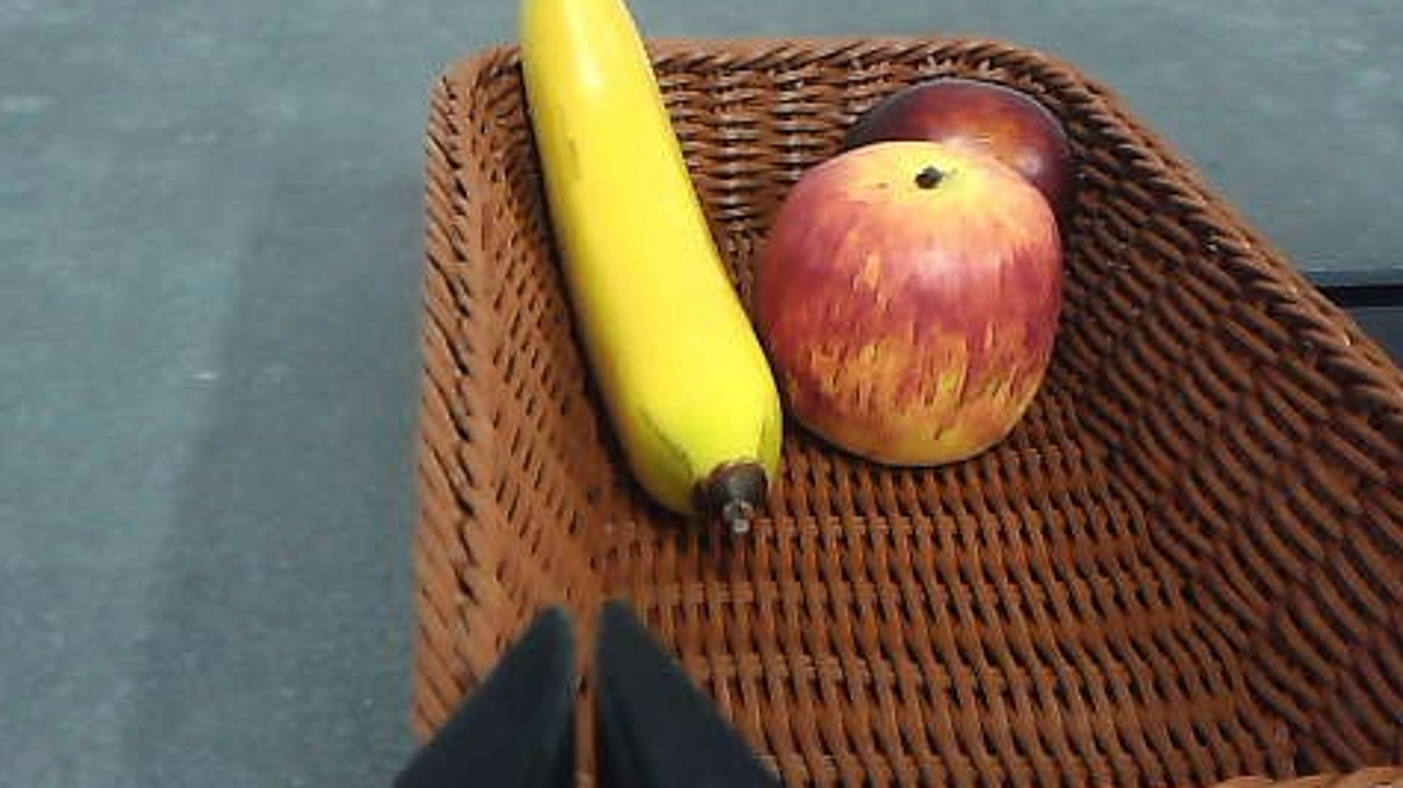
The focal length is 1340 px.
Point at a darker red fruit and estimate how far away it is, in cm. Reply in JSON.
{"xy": [976, 125], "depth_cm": 35.3}
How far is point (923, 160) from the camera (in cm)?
31.4
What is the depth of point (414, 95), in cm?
54.3
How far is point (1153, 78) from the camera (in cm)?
58.2
